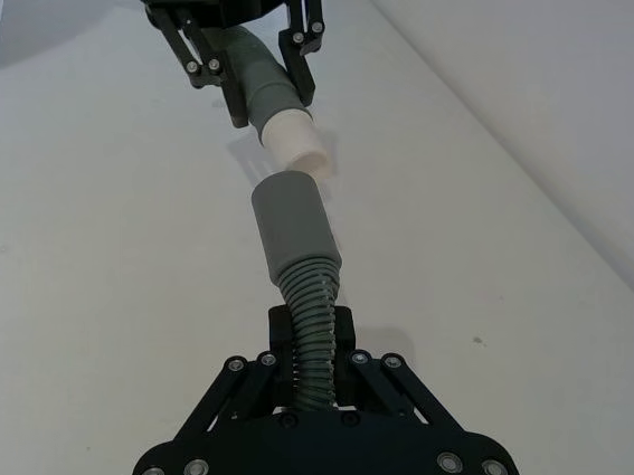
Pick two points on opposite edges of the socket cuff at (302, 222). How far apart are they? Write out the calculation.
Actual span ≈ 2.7 cm
Opposite edges: (260, 235), (326, 215)
Apparent span = sqrt((326 - 260)^2 + (235 - 215)^2) = 69 px
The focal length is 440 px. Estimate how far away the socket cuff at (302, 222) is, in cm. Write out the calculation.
Distance = focal length * actual span / apparent span = 440 * 2.7 / 69 = 17.2 cm
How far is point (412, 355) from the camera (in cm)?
31.0
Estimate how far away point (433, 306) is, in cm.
34.4
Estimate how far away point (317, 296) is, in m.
0.163
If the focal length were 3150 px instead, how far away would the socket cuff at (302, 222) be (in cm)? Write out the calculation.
Distance = focal length * actual span / apparent span = 3150 * 2.7 / 69 = 123.3 cm
